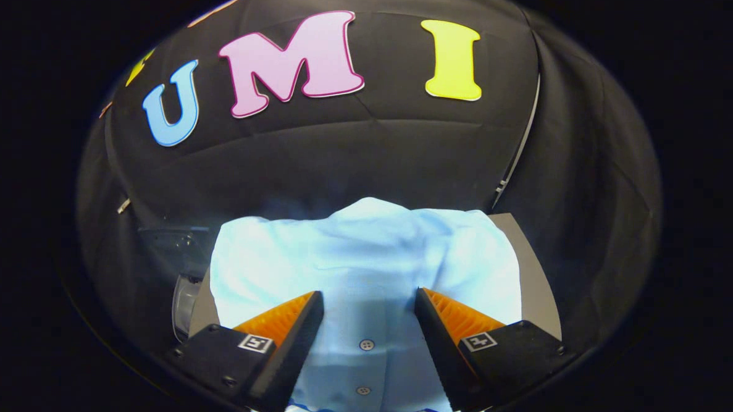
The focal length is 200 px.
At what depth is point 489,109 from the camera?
1.354 feet

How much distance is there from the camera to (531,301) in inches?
4.89

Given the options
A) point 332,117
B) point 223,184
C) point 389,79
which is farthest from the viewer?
point 223,184

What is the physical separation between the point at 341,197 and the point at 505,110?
581mm

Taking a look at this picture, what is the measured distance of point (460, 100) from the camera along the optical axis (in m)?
0.403

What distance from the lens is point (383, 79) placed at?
1.237 ft

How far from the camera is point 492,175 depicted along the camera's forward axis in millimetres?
573

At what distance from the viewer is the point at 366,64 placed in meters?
0.347

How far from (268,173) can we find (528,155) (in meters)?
0.816

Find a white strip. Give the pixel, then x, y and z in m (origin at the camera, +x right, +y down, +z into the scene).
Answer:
(530, 120), at (0.507, -0.313, 0.415)

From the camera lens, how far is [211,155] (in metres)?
0.470

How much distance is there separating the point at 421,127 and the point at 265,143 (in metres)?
0.413

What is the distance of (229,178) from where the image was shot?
535mm

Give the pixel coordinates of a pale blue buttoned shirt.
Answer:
(367, 259)

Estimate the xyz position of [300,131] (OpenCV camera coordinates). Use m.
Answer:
(-0.168, -0.217, 0.462)

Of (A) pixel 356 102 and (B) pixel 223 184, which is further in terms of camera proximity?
(B) pixel 223 184

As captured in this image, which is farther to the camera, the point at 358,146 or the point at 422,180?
the point at 422,180

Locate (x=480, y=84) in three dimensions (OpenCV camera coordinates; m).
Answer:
(0.284, -0.361, 0.362)

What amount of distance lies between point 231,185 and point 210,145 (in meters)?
0.173
